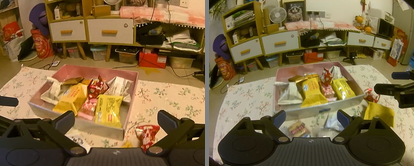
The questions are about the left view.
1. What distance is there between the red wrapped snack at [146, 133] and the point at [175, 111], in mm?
122 mm.
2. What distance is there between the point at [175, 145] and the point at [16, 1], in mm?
2117 mm.
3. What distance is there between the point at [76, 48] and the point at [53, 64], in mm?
277 mm.
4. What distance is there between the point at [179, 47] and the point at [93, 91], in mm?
830 mm.
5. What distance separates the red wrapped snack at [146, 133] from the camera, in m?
0.229 m.
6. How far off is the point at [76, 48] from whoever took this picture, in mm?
1215 mm.
